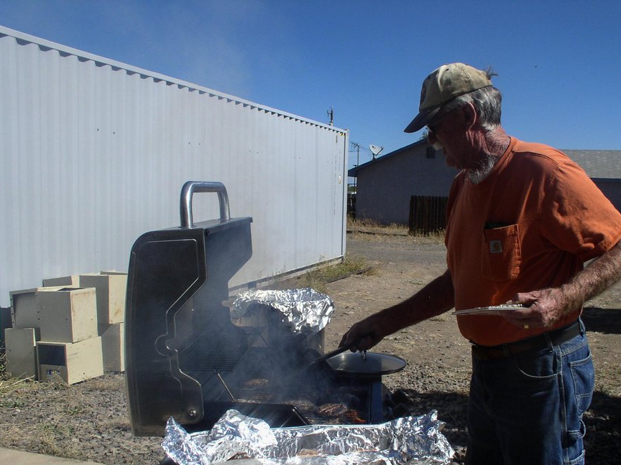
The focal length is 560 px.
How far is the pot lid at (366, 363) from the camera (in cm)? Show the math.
Edge pixels: (325, 362), (406, 365)
Real span ~ 40.2 cm
Span in pixels = sqrt((406 - 325)**2 + (365 - 362)**2) = 81 px
Depth = focal length * real span / span in pixels = 560 * 40.2 / 81 = 277.9 cm
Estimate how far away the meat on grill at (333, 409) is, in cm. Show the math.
Edge pixels: (318, 409), (347, 409)
Real span ~ 12.3 cm
Span in pixels = 347 - 318 = 29 px
Depth = focal length * real span / span in pixels = 560 * 12.3 / 29 = 237.5 cm
